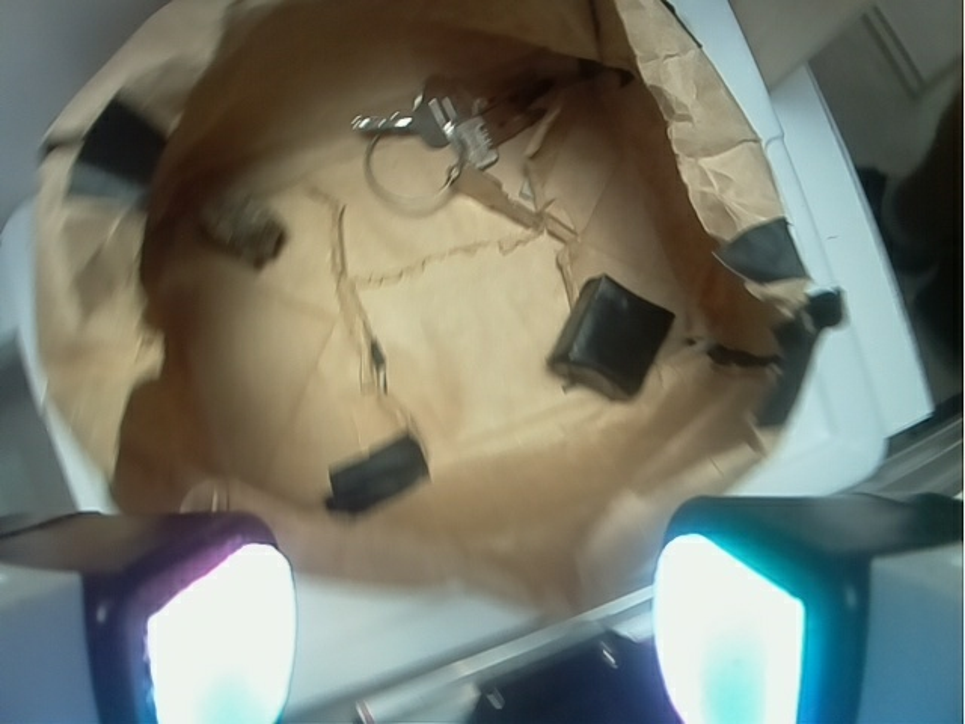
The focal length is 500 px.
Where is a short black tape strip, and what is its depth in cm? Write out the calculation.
Pixel: (379, 471)
Endpoints: (324, 503), (422, 453)
Apparent size = √((422 − 324)² + (503 − 453)²) = 110 px
Real size ≈ 5.6 cm
Depth = focal length × real size / apparent size = 500 × 5.6 / 110 = 25.5 cm
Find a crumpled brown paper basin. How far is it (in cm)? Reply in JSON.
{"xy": [453, 500], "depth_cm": 23.7}
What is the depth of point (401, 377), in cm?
25.4
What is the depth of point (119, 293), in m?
0.159
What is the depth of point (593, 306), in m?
0.228
